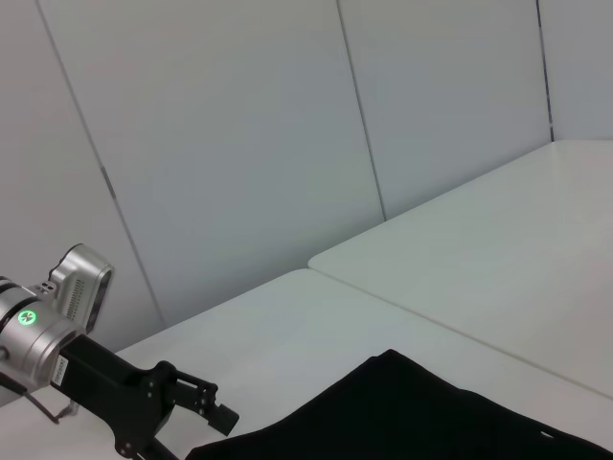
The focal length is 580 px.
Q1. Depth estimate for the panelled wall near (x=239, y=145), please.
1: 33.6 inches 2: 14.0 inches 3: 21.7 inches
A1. 1

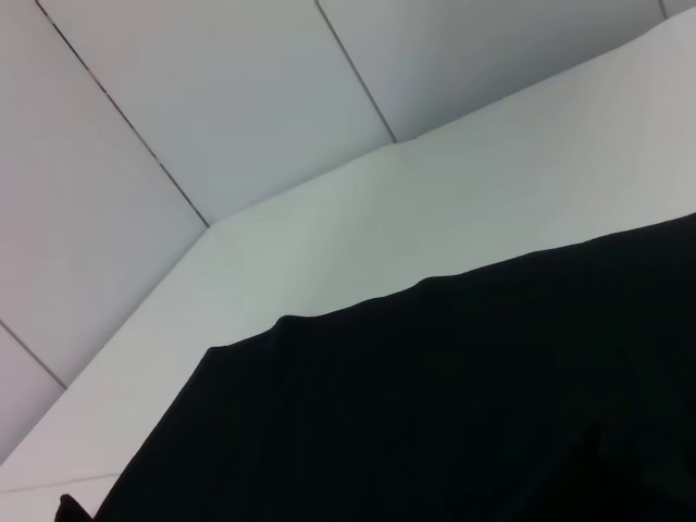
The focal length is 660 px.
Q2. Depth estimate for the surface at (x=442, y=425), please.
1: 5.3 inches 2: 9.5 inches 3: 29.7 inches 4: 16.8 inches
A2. 4

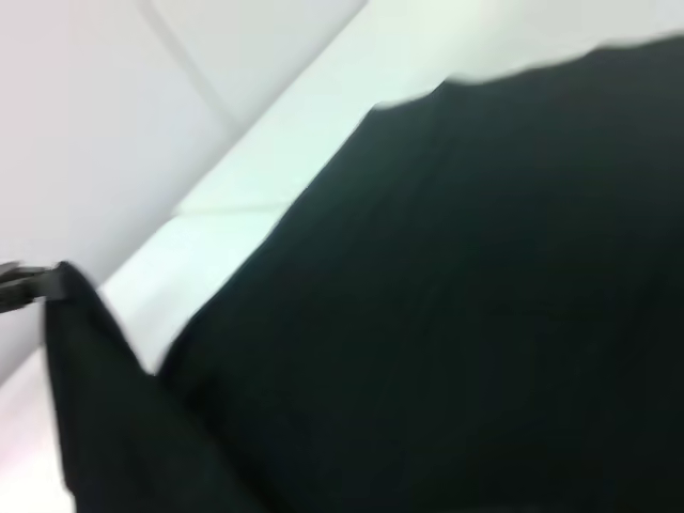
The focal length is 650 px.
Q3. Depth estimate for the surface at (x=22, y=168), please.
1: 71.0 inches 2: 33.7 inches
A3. 2

